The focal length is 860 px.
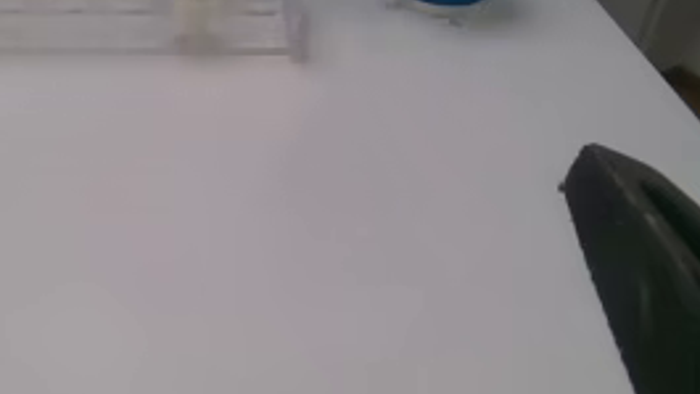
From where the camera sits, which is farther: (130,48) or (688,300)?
(130,48)

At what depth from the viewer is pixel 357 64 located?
0.497m

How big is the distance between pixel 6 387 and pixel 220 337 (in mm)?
83

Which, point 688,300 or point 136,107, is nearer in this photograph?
point 688,300

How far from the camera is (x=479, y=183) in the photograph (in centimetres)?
42.4

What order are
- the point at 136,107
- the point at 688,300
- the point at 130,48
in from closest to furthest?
the point at 688,300, the point at 136,107, the point at 130,48

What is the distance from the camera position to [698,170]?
0.452 meters

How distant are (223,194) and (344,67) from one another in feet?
0.449

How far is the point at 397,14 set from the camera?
1.815 ft

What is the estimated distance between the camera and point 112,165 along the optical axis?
1.312ft

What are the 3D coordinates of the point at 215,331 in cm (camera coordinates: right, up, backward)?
(-5.3, -5.2, -32.9)

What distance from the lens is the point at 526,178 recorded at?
430 mm

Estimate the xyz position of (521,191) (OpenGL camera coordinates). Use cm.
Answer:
(7.6, 0.2, -42.2)

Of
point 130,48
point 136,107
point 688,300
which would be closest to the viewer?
point 688,300

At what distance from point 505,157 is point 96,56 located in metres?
0.228

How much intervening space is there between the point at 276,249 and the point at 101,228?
3.02 inches

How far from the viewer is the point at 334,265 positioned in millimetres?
366

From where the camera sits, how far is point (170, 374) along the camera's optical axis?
0.310 meters

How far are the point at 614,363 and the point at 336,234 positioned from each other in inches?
4.65

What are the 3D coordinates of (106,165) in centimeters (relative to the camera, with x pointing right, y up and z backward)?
(-11.7, 1.5, -39.9)

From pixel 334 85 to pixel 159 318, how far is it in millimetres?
193

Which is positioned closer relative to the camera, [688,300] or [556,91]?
[688,300]

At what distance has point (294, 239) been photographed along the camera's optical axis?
37.6 centimetres
